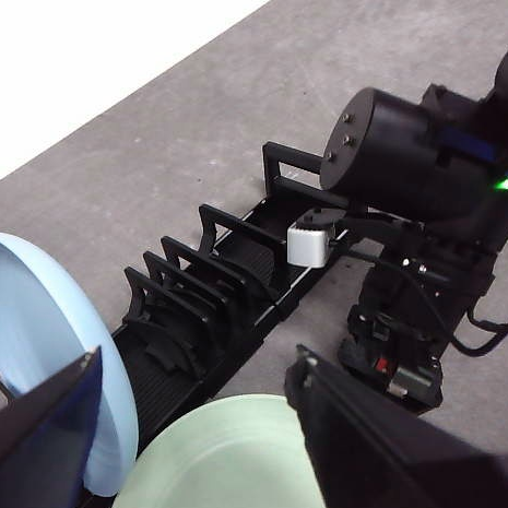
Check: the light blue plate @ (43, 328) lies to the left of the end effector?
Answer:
Yep.
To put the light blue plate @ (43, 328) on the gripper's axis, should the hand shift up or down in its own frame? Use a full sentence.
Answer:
For pointing at the light blue plate @ (43, 328), the required vertical shift in the gripper's own frame is down.
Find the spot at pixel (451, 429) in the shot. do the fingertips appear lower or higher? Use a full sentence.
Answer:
The fingertips are higher in the shot.
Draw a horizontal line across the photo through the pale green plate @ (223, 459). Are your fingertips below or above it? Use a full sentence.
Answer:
In the photo, the fingertips are above the pale green plate @ (223, 459).
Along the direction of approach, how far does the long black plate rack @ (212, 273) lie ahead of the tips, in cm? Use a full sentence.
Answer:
Only counting the approach direction, the long black plate rack @ (212, 273) is forward of the fingertip plane by 27.7 cm.
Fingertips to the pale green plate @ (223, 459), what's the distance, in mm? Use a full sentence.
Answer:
The straight-line distance between the gripper tips and the pale green plate @ (223, 459) is 281 mm.
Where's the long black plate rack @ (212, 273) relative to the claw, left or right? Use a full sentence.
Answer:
The side of the gripper that the long black plate rack @ (212, 273) is on is the right.
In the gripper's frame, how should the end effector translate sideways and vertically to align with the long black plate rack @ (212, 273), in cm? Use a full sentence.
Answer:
In the gripper frame, pointing the fingers straight at the long black plate rack @ (212, 273) calls for a shift of 1.2 cm to the right and 8.4 cm down.
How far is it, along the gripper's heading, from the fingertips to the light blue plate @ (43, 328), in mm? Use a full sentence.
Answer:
Only counting the approach direction, the light blue plate @ (43, 328) is forward of the fingertip plane by 228 mm.
